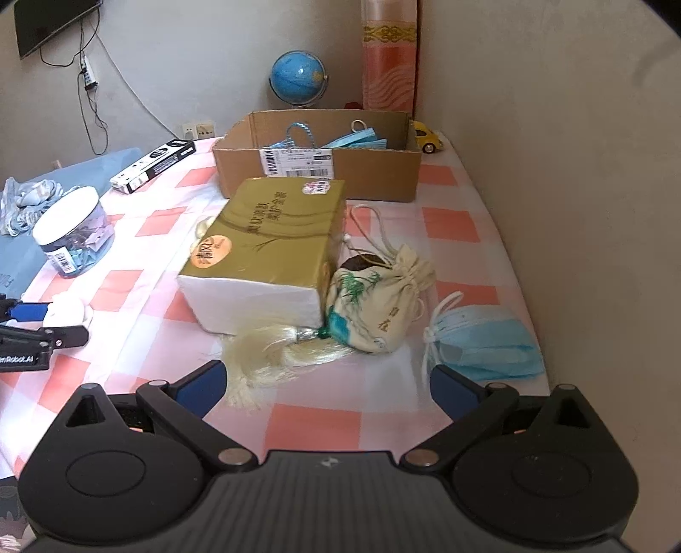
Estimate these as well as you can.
> Which is nearer in depth, the spot at column 576, row 327 or the spot at column 554, row 275?
(a) the spot at column 576, row 327
(b) the spot at column 554, row 275
(a)
> the camera and the spot at column 165, row 323 more than 15cm apart?
(a) No
(b) Yes
(b)
> Find the depth of the spot at column 425, row 198.
(a) 34.2cm
(b) 70.2cm
(c) 8.1cm
(d) 16.7cm
(a)
> Need the camera-distance difference: the spot at column 399, row 121 minus the spot at column 470, row 370.
(a) 40.2cm
(b) 79.4cm
(c) 20.3cm
(c)
> Given 10cm, is the spot at column 513, row 143 nearer the camera than that?
(a) Yes
(b) No
(b)
> Can you measure the spot at column 554, row 275 to the spot at column 470, row 370?
(a) 31.4cm
(b) 10.7cm
(c) 6.2cm
(d) 18.3cm
(b)
> what's the real distance the spot at column 513, row 143 to the spot at column 165, row 323
(a) 36.6cm
(b) 18.1cm
(a)
